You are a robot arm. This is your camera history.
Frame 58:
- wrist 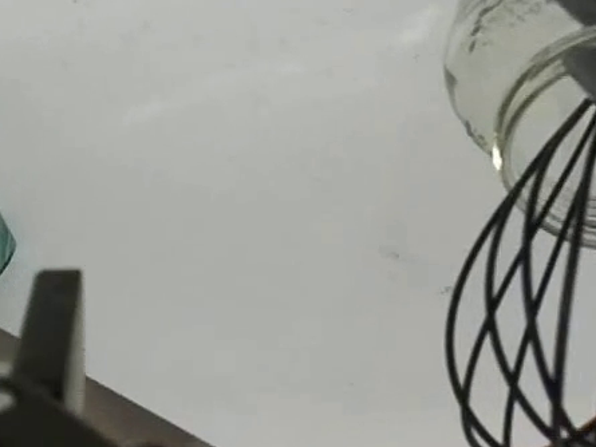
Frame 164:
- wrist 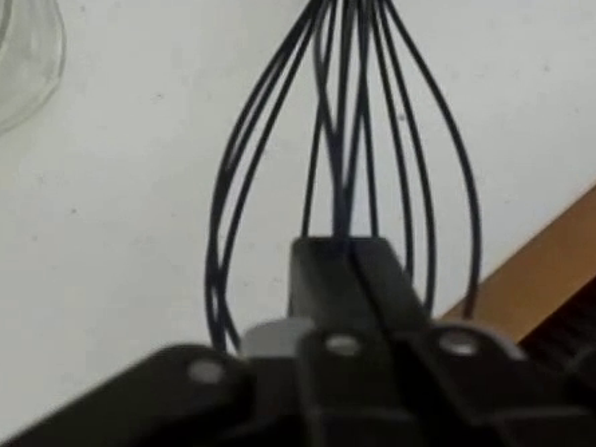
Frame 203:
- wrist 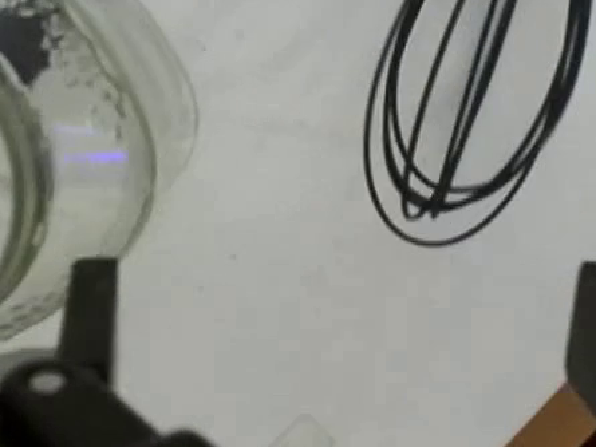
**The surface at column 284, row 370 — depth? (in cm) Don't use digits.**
thirty-six centimetres

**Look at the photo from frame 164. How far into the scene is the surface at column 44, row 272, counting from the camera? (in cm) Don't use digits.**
thirty-five centimetres

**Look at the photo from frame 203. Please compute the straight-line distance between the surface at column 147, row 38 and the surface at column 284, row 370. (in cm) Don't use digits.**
thirteen centimetres

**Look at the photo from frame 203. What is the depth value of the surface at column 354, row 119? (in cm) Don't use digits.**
thirty-four centimetres

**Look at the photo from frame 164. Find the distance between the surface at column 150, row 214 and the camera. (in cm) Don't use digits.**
thirty-five centimetres

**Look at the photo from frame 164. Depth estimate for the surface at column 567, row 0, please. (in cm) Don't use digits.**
thirty-six centimetres

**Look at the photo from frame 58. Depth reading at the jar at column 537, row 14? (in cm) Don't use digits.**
twenty-seven centimetres

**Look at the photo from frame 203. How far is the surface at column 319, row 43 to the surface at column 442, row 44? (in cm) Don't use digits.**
four centimetres

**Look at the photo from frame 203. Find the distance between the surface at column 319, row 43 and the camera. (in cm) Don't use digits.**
thirty-three centimetres

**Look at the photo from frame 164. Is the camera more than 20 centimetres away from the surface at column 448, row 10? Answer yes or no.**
yes

